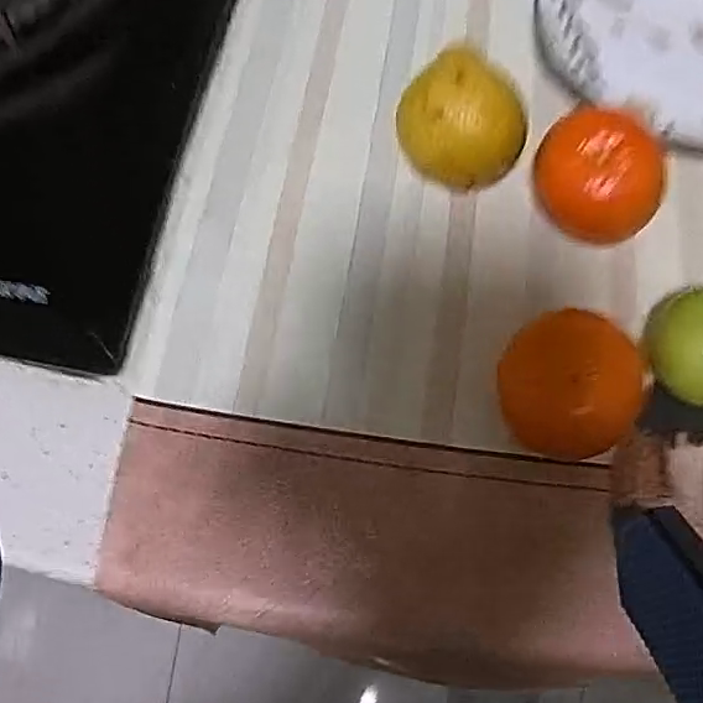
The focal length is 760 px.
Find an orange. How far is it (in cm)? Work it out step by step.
Location: (571, 368)
Edges: (571, 308), (571, 459)
Size in pixels = 459 - 308 = 151 px
Real size ~ 6.2 cm
Depth = focal length * real size / size in pixels = 760 * 6.2 / 151 = 31.2 cm
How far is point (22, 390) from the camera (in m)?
0.36
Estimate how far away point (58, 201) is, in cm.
40.0
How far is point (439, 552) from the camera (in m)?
0.31
